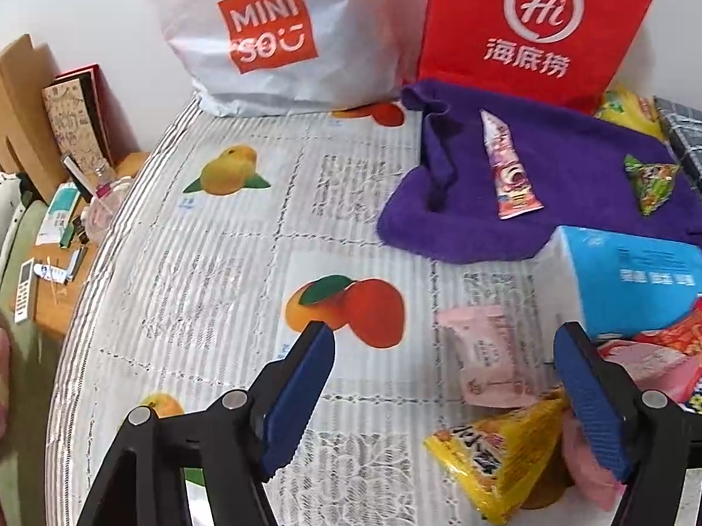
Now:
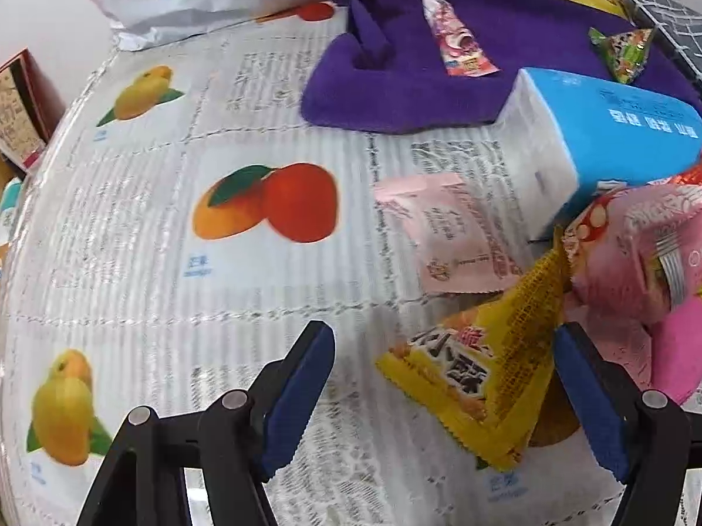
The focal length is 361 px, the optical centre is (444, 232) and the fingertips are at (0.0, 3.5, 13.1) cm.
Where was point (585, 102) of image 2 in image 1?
[602, 263]
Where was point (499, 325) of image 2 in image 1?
[512, 433]
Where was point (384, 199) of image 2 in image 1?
[441, 324]
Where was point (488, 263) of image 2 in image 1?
[510, 385]
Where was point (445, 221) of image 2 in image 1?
[486, 352]
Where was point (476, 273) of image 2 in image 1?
[501, 391]
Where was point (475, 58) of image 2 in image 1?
[523, 195]
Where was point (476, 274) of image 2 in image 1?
[501, 392]
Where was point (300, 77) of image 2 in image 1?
[375, 191]
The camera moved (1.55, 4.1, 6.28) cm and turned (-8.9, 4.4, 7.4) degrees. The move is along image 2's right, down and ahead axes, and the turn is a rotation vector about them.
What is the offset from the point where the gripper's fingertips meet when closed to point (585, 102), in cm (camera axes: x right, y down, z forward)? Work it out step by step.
In image 1: (602, 263)
Lens distortion: too large to triangulate
Depth ≈ 17.1 cm
Right of the camera ≈ 7.4 cm
Down from the camera ≈ -6.8 cm
From the fingertips = (right, down, depth) − fingertips = (7.4, -6.8, 17.1) − (0.0, 3.5, 13.1) = (7.4, -10.3, 4.0) cm
Is that point where the fingertips would close? no
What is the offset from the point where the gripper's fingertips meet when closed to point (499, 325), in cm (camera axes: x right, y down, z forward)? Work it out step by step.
In image 1: (512, 433)
Lens distortion: too large to triangulate
Depth ≈ 12.7 cm
Right of the camera = (x − centre x) × depth / focal length = (499 − 444) × 12.7 / 361 = 1.9 cm
Down from the camera = (y − centre y) × depth / focal length = (325 − 232) × 12.7 / 361 = 3.3 cm
From the fingertips = (right, down, depth) − fingertips = (1.9, 3.3, 12.7) − (0.0, 3.5, 13.1) = (1.9, -0.2, -0.4) cm
Is that point where the fingertips would close? maybe
